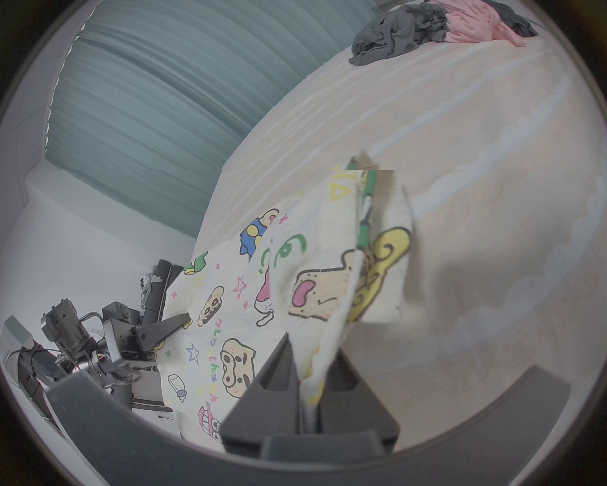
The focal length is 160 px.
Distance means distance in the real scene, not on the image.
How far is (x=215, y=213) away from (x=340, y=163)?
1.614ft

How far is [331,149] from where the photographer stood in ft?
0.61

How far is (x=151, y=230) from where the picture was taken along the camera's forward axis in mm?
1548

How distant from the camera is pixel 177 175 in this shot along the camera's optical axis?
1355 millimetres

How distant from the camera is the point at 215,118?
42.04 inches

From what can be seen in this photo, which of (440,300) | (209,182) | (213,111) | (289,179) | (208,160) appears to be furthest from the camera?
(209,182)

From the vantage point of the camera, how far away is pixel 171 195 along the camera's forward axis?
1491 mm

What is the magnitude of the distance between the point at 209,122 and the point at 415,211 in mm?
1658

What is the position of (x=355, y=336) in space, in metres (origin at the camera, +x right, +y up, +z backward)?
(0.031, -0.055, -0.087)

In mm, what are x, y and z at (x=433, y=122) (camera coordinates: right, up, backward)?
(117, 108, -99)

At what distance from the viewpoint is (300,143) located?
0.26m

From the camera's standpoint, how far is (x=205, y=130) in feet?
3.68

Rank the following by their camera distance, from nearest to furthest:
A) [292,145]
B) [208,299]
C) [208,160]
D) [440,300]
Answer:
[440,300], [208,299], [292,145], [208,160]

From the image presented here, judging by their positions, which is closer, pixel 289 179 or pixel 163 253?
pixel 289 179

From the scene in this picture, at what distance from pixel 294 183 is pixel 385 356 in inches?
8.16

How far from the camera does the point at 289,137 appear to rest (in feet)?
1.03

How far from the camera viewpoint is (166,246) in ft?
5.36

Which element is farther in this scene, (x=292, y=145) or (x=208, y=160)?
(x=208, y=160)

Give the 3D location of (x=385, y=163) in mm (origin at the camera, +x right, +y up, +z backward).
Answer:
(70, 68, -122)

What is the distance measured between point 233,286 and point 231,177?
22.47 inches

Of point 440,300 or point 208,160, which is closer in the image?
point 440,300

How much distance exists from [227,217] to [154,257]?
190.1 cm

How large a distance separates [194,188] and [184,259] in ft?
2.94
